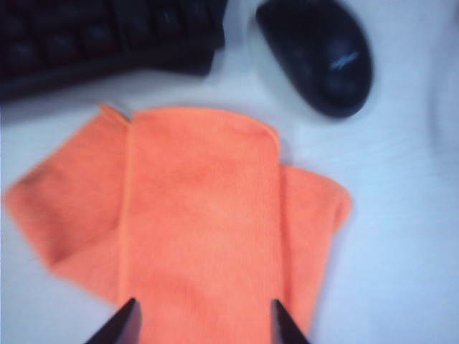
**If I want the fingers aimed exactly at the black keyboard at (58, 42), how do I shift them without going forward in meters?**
Left: 0.105 metres, then up: 0.051 metres.

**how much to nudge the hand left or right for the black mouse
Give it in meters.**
Right: 0.063 metres.

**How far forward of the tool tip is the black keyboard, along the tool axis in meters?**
0.157 metres.

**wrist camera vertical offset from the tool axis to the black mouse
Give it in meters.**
Up: 0.050 metres.

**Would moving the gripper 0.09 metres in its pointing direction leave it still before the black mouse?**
Yep.

